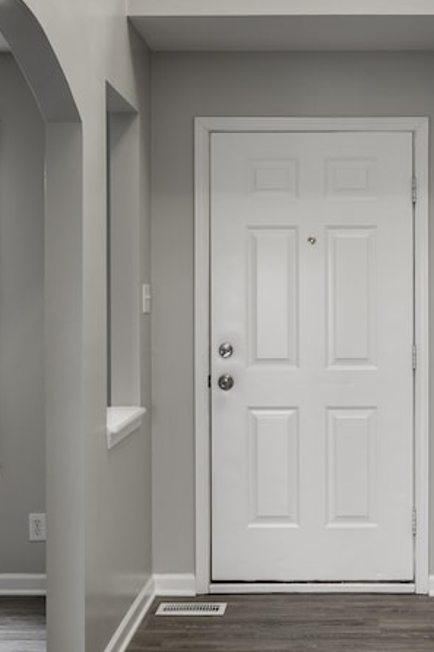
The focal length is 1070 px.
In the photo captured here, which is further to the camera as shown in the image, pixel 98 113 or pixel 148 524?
pixel 148 524

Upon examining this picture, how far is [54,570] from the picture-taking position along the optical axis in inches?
133

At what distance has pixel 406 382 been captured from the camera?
457 cm

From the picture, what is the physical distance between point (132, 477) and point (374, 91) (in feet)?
6.14

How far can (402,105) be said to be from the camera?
14.6 feet

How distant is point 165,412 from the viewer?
184 inches

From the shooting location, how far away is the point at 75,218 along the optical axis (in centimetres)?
331

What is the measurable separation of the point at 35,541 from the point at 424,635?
5.56 ft

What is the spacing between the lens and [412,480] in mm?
4596

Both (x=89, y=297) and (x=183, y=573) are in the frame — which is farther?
(x=183, y=573)

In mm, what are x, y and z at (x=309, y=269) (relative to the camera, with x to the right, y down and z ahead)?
(394, -241, 4567)

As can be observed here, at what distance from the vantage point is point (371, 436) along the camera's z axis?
4.60 m

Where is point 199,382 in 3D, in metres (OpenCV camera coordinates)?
(-0.07, 0.23, 4.63)

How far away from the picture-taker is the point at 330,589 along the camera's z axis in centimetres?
461

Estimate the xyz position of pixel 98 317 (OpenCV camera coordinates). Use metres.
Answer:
(-0.39, -0.03, 3.59)

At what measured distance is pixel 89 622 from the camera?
3476 millimetres

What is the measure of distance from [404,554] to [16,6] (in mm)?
2961

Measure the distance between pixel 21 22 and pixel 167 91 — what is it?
6.05 ft

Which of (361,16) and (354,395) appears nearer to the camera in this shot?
(361,16)

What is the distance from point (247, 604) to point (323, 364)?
1.01m

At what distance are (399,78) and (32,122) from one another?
1599 millimetres
